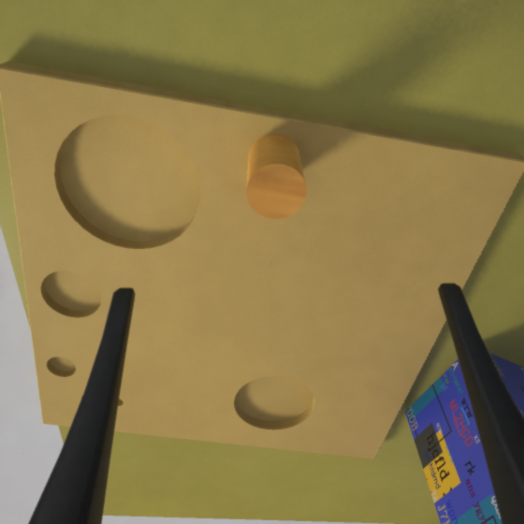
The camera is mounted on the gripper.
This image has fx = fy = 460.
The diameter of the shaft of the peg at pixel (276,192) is 0.017 m.
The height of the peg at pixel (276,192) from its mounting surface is 0.026 m.
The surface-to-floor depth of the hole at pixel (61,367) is 0.003 m.
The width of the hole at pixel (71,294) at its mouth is 0.024 m.
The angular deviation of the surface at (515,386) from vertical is 0°.
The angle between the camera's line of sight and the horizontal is 57°.
